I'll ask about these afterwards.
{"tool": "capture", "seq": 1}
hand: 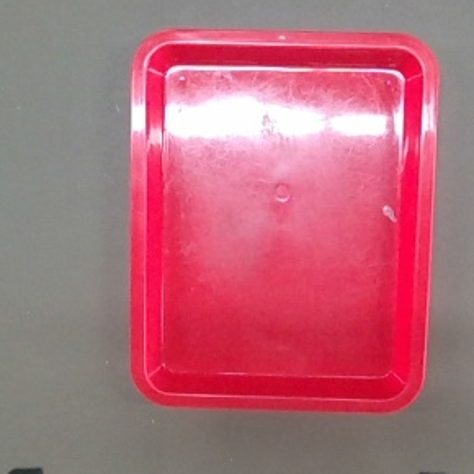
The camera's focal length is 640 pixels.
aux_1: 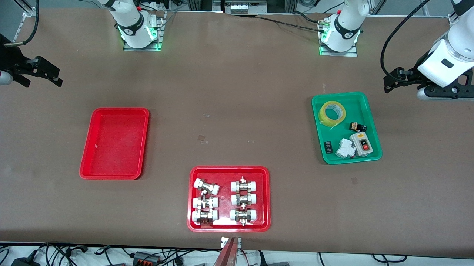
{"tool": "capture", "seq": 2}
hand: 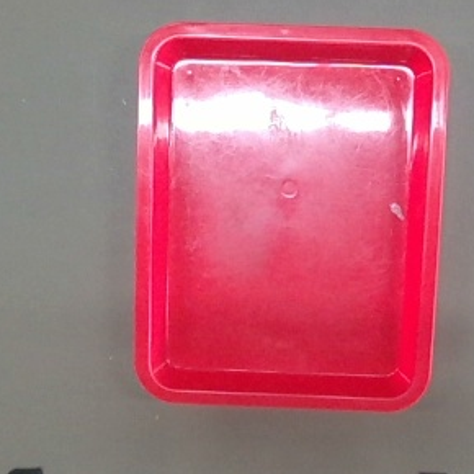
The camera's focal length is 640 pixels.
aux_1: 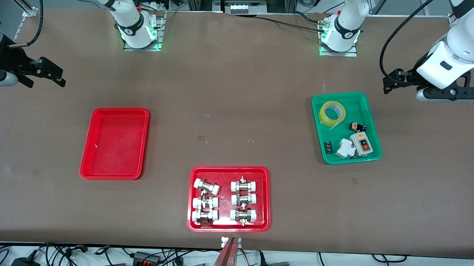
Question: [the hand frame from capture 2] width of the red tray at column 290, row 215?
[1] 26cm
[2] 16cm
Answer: 1

